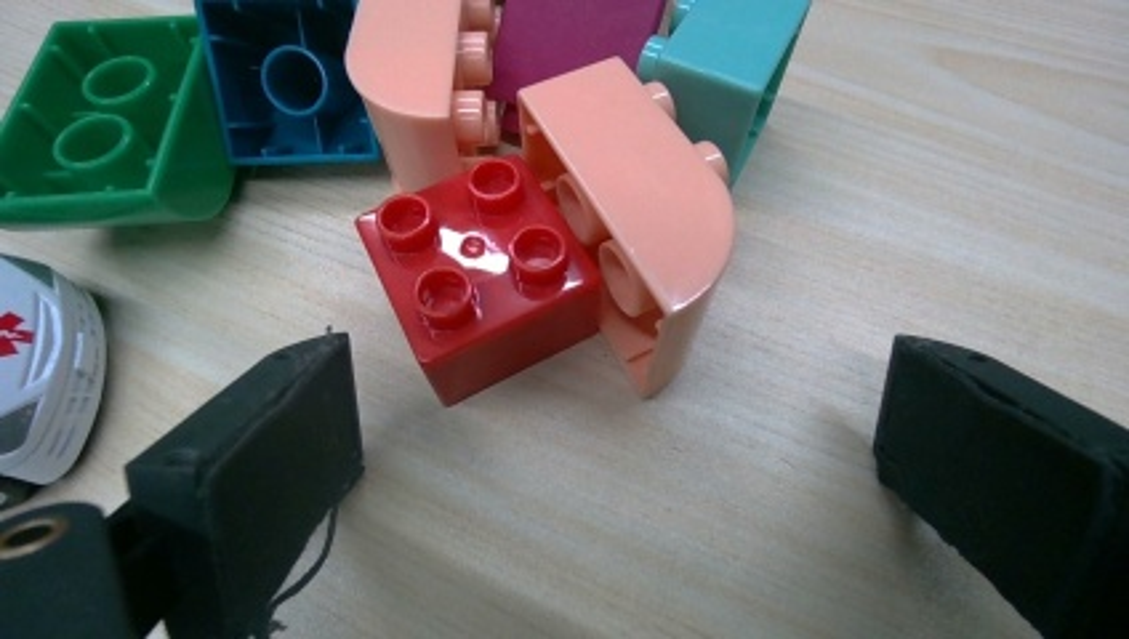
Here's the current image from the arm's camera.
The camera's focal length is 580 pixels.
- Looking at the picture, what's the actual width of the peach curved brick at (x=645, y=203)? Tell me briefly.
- I'd estimate 2.3 centimeters.
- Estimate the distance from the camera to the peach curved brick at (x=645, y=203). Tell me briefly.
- Approximately 8.4 centimeters.
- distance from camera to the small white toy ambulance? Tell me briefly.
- The small white toy ambulance sits about 9.5 centimeters away.
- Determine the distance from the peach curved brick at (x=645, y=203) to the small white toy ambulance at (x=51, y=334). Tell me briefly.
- I get 9.9 centimeters.
